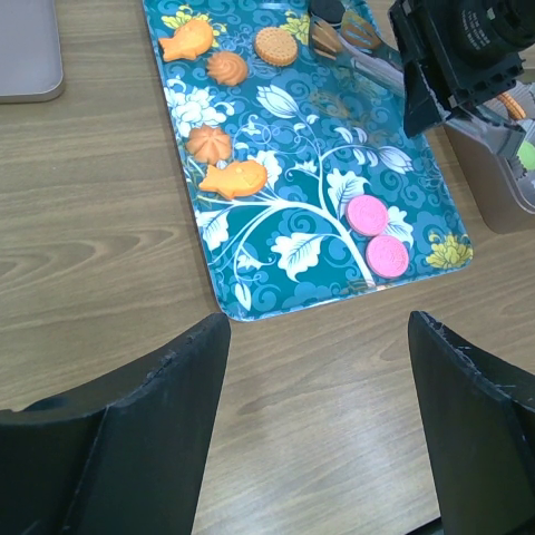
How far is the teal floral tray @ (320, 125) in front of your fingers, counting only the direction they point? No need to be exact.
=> roughly 33 cm
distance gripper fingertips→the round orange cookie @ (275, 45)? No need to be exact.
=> roughly 41 cm
